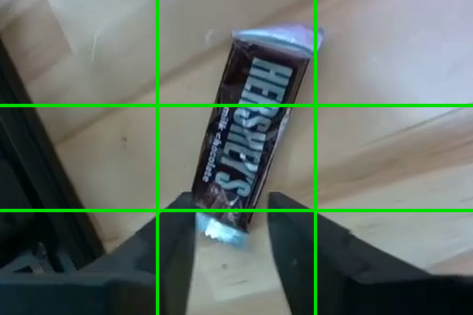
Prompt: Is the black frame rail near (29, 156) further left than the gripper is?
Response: yep

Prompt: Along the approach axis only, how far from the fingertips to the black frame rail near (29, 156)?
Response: roughly 1.5in

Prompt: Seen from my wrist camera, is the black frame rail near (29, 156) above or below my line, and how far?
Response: up 0.1in

